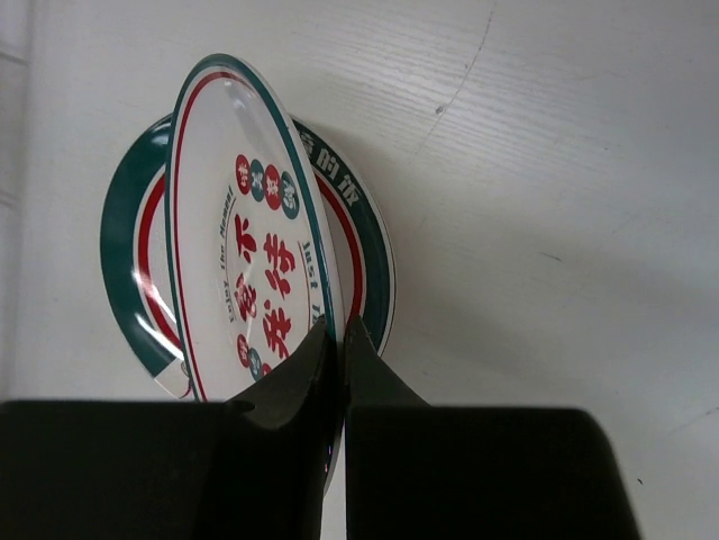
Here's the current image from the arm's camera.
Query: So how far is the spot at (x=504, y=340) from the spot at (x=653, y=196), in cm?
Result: About 10.1 centimetres.
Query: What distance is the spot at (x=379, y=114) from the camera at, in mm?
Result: That's 240 millimetres.
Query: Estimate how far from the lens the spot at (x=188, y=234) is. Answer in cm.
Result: 24.7 centimetres or so.
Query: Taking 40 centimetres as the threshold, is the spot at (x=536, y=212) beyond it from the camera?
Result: No.
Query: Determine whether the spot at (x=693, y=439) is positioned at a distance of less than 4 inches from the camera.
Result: No.
